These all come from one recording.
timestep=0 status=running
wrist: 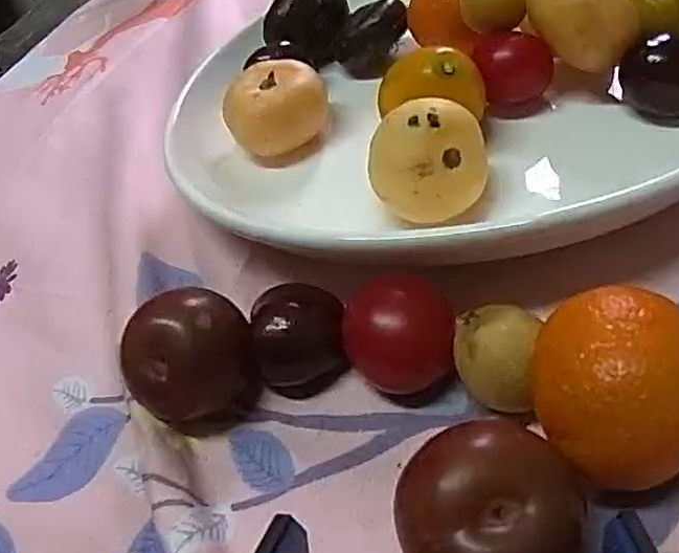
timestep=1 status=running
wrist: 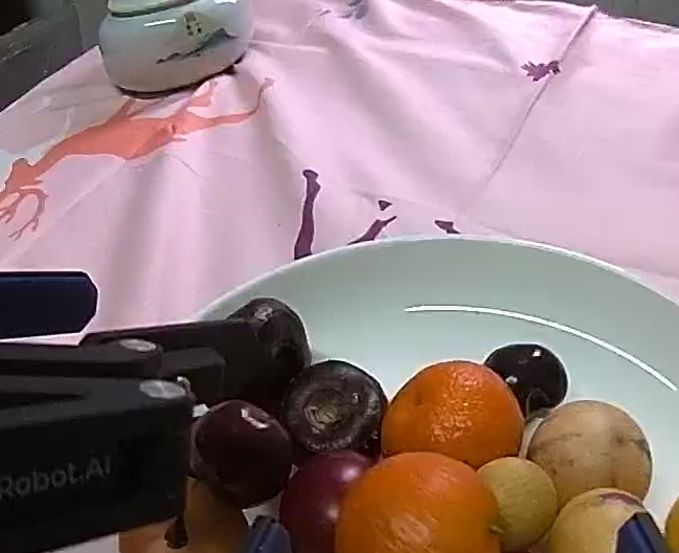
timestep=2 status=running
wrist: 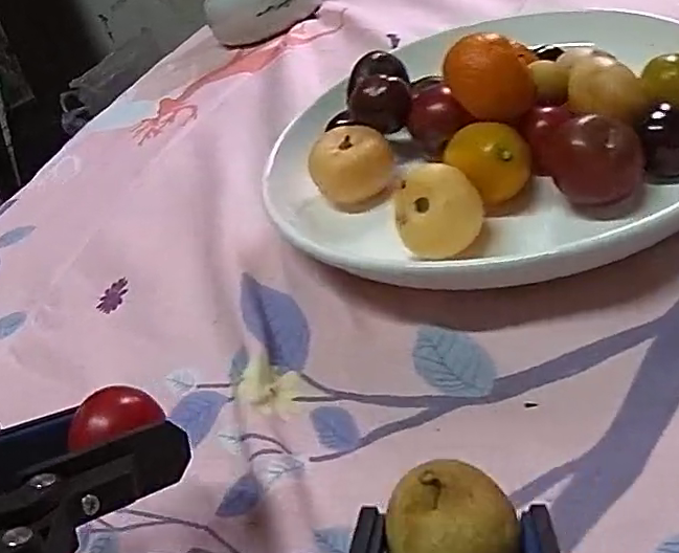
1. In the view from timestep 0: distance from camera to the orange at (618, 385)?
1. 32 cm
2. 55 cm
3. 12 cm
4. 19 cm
3.
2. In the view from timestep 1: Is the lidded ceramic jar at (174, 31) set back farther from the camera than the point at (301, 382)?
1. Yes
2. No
1.
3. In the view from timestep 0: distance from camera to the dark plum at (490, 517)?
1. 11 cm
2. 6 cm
1.
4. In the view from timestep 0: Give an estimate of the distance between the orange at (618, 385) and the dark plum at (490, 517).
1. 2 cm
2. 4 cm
2.
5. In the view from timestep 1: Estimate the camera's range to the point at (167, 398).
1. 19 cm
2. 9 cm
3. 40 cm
2.
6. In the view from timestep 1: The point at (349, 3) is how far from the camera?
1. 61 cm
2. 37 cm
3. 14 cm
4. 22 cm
1.
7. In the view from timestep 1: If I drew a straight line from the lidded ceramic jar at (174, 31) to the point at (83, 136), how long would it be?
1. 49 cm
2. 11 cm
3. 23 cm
2.
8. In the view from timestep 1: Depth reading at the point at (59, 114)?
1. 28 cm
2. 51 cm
2.
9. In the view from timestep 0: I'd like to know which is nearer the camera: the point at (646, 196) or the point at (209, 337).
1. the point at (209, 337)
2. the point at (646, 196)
2.
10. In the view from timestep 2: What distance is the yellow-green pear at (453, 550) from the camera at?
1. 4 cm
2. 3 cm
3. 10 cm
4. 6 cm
3.
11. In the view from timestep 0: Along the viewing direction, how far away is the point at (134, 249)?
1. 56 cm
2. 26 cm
2.
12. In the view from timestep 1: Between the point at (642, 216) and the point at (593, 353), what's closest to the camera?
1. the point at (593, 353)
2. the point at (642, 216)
1.
